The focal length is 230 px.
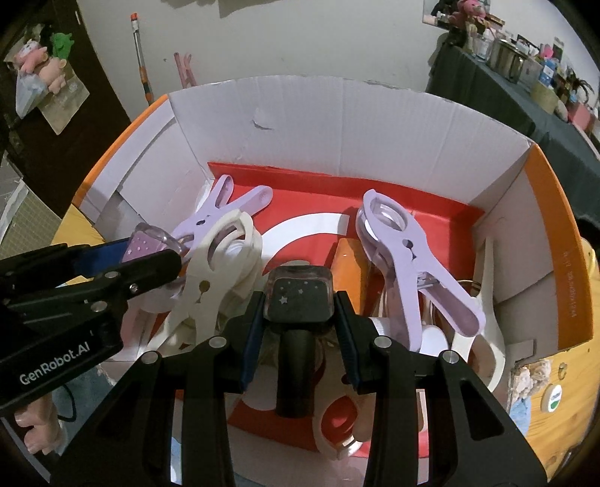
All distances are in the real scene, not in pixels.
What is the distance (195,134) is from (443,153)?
0.19m

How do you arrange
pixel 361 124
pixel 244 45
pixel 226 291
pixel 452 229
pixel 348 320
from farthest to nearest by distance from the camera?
pixel 244 45
pixel 452 229
pixel 361 124
pixel 226 291
pixel 348 320

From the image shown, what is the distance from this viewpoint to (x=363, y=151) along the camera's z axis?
0.15 metres

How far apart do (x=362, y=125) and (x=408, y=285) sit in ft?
0.34

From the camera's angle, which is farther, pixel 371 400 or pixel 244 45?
pixel 244 45

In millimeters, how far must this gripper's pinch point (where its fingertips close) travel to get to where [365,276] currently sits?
49

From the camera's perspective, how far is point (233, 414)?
117 millimetres

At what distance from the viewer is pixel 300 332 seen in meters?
0.10

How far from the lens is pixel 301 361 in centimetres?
9.3

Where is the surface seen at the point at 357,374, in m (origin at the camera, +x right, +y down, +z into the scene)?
(0.019, 0.045, 0.066)

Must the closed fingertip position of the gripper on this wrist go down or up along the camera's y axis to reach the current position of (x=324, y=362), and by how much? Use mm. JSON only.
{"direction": "down", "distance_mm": 35}

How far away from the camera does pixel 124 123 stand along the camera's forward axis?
111.3cm

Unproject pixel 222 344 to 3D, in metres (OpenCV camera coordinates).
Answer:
(-0.028, 0.038, 0.074)

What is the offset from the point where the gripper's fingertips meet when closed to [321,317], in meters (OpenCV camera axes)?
(0.009, -0.001, -0.028)

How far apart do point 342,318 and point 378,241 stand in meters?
0.05

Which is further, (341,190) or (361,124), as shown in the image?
(341,190)

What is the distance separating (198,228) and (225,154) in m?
0.07

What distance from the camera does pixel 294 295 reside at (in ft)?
0.36

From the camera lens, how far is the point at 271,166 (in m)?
0.19

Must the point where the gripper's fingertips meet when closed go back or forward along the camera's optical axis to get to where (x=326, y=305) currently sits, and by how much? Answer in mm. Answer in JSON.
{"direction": "back", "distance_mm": 24}

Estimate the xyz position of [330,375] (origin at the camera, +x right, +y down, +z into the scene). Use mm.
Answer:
(18, 78, 114)

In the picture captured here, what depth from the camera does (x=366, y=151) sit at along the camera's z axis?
0.15 m

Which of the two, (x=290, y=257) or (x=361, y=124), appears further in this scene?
(x=290, y=257)

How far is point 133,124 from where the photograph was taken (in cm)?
11.5

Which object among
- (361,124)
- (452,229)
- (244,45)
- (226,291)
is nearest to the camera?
(226,291)

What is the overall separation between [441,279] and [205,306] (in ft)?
0.42

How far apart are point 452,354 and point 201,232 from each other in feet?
0.53
